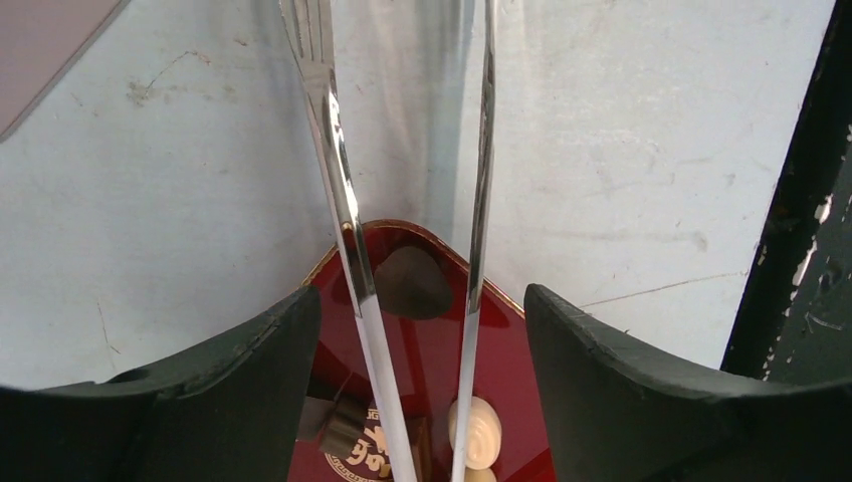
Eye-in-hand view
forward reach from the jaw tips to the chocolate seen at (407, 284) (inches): 0.7
